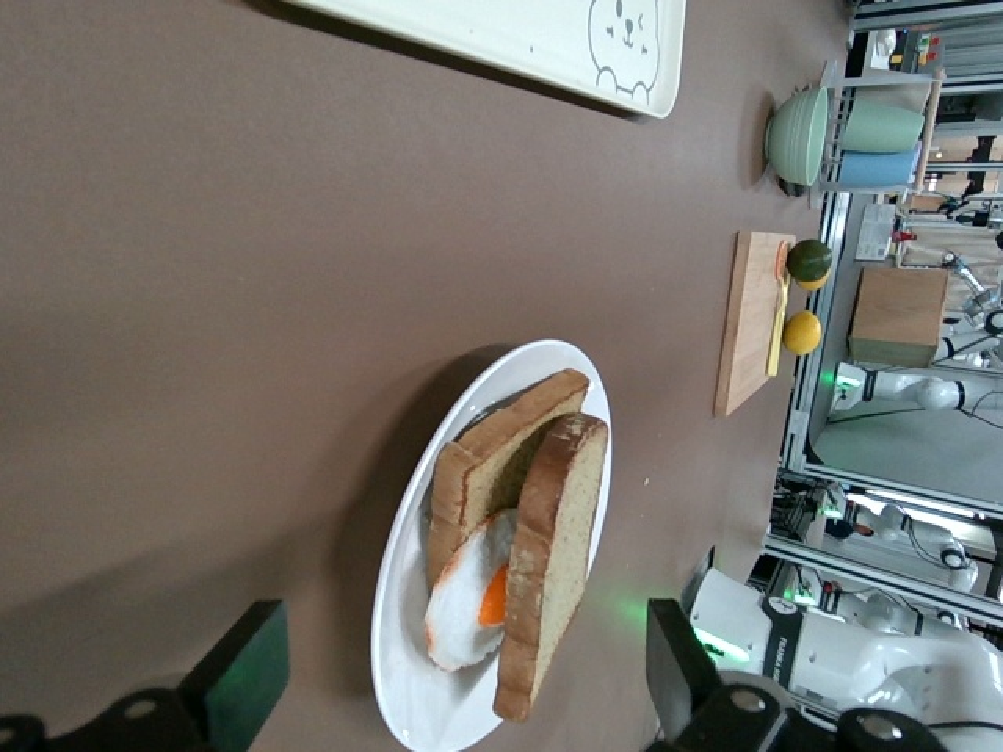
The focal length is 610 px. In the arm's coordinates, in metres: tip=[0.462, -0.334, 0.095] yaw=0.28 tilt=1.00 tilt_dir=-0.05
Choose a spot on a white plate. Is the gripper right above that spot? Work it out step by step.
White plate: pixel (436, 712)
Spot straight below the gripper: (248, 507)
Offset right in the image ≈ 0.063 m
Offset up in the image ≈ -0.147 m
Image right, in the arm's axes = (cos(yaw), sin(yaw)) = (cos(0.28), sin(0.28)) = (0.961, 0.276)
Image up, in the arm's axes = (-sin(yaw), cos(yaw)) = (-0.276, 0.961)
Move = offset right * image right + offset up * image up = 0.063 * (0.961, 0.276) + (-0.147) * (-0.276, 0.961) = (0.101, -0.124) m
Target = tip + move = (0.462, -0.334) + (0.101, -0.124) = (0.563, -0.458) m
Length of the move = sqrt(0.101^2 + (-0.124)^2) = 0.160 m
Lined up (within 0.02 m)? 0.160 >= 0.02, so no
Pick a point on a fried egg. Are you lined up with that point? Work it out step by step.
Fried egg: pixel (464, 618)
Spot straight below the gripper: (248, 507)
Offset right in the image ≈ 0.080 m
Offset up in the image ≈ -0.095 m
Image right, in the arm's axes = (cos(yaw), sin(yaw)) = (cos(0.28), sin(0.28)) = (0.961, 0.276)
Image up, in the arm's axes = (-sin(yaw), cos(yaw)) = (-0.276, 0.961)
Move = offset right * image right + offset up * image up = 0.080 * (0.961, 0.276) + (-0.095) * (-0.276, 0.961) = (0.103, -0.069) m
Target = tip + move = (0.462, -0.334) + (0.103, -0.069) = (0.565, -0.403) m
Length of the move = sqrt(0.103^2 + (-0.069)^2) = 0.124 m
Lined up (within 0.02 m)? 0.124 >= 0.02, so no
